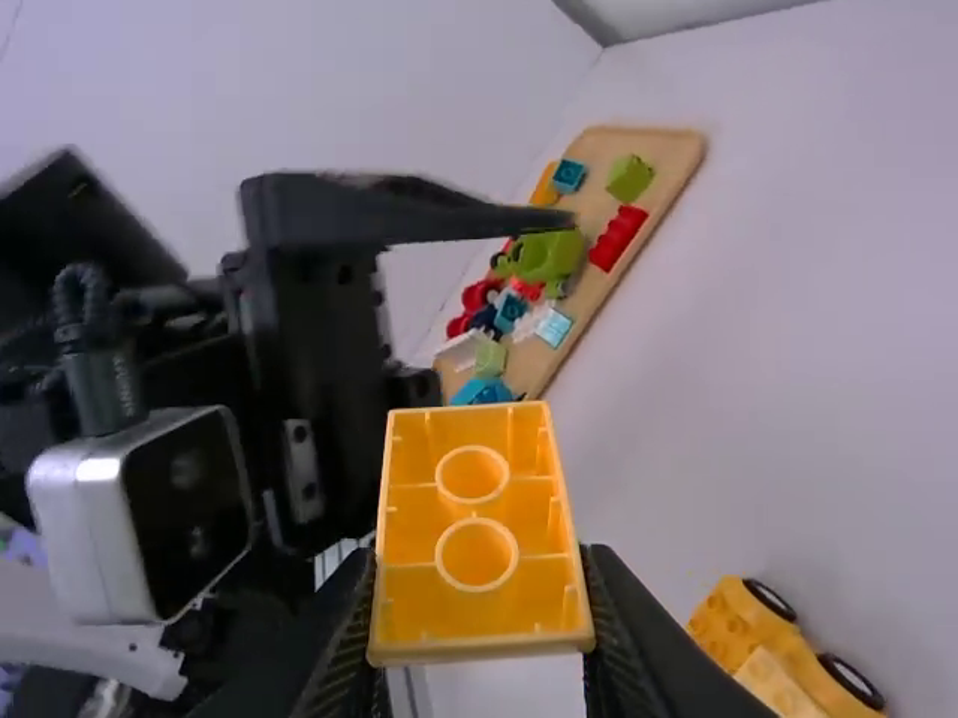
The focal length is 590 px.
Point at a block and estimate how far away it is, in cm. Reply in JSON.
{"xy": [487, 482], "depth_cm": 10.9}
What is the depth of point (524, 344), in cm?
62.3
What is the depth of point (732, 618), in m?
0.29
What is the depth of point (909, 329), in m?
0.30
